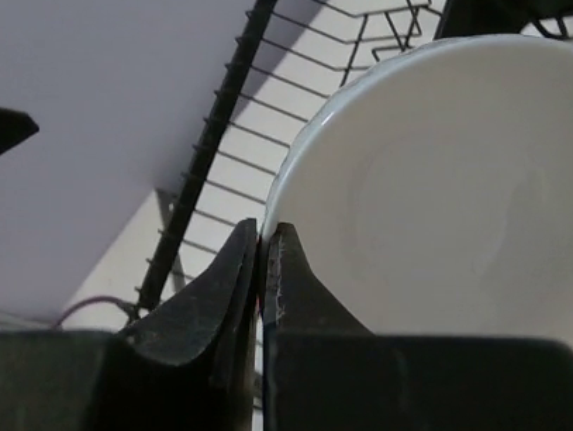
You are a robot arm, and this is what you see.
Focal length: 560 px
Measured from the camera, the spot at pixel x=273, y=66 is 64.0 cm away.
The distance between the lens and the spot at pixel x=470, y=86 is 13.5 cm.
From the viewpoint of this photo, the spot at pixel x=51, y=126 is 64.1 cm away.
